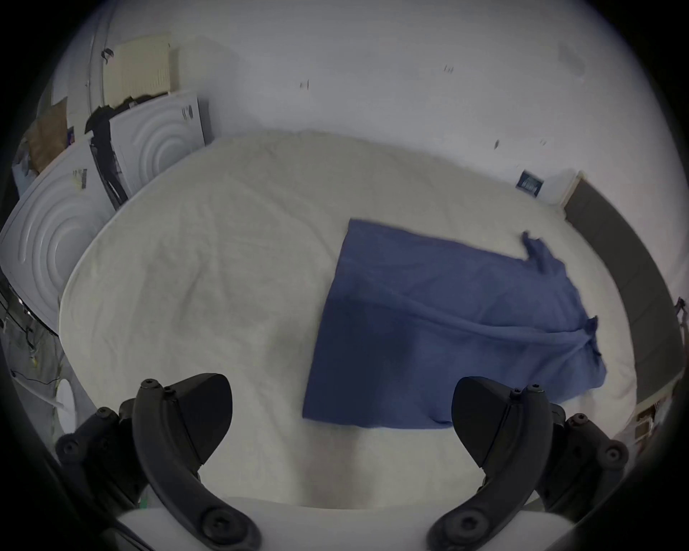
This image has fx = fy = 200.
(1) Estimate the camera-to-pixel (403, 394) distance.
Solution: 0.190 m
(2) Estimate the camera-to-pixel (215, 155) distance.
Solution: 0.566 m
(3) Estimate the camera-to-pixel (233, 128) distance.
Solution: 0.871 m
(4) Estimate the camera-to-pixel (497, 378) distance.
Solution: 0.198 m
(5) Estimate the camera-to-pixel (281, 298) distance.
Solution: 0.249 m
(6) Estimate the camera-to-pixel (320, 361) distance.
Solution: 0.206 m
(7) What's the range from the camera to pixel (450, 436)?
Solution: 0.160 m
